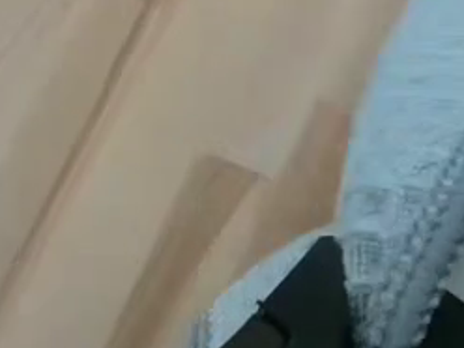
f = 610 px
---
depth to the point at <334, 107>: 310 millimetres
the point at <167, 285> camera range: 292 millimetres
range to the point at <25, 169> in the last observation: 308 millimetres
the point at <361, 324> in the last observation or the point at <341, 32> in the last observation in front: The point at <361, 324> in the last observation
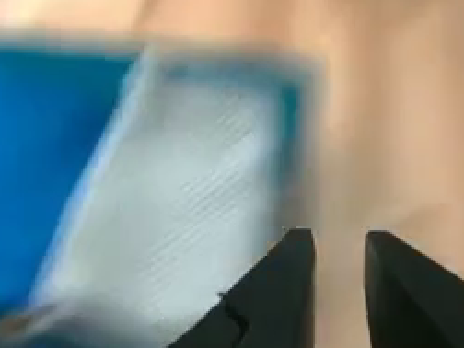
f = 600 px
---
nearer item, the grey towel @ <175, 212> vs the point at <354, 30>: The grey towel @ <175, 212>
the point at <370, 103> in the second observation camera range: 400 millimetres
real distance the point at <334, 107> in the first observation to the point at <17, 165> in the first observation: 160 millimetres
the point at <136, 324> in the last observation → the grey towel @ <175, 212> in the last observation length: 58 millimetres
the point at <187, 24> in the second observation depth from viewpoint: 447 millimetres
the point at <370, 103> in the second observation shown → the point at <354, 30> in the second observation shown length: 68 millimetres
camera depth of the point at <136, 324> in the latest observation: 294 millimetres
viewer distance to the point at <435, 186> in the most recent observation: 366 millimetres
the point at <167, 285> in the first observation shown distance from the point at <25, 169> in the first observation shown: 91 millimetres
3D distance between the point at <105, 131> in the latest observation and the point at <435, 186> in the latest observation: 204 millimetres
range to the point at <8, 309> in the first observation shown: 292 millimetres
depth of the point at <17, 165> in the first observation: 309 millimetres
